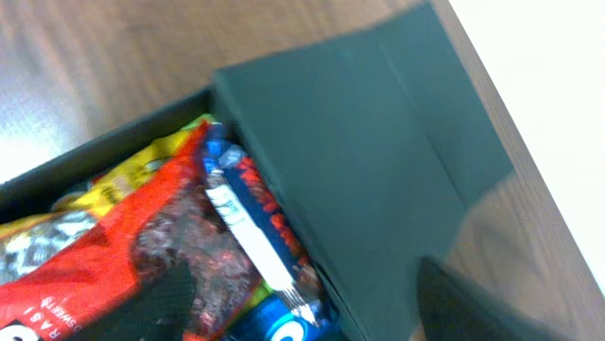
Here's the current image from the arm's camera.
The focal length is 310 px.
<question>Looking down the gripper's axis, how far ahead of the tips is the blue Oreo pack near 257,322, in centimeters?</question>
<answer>~5 cm</answer>
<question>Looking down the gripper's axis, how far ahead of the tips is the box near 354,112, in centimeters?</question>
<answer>~14 cm</answer>
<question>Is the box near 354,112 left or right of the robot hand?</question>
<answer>right</answer>
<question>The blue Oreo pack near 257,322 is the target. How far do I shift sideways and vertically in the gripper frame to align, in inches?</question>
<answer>1 in left, 3 in down</answer>
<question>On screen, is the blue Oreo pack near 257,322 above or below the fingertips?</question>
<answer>below</answer>
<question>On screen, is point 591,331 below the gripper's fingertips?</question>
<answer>yes</answer>
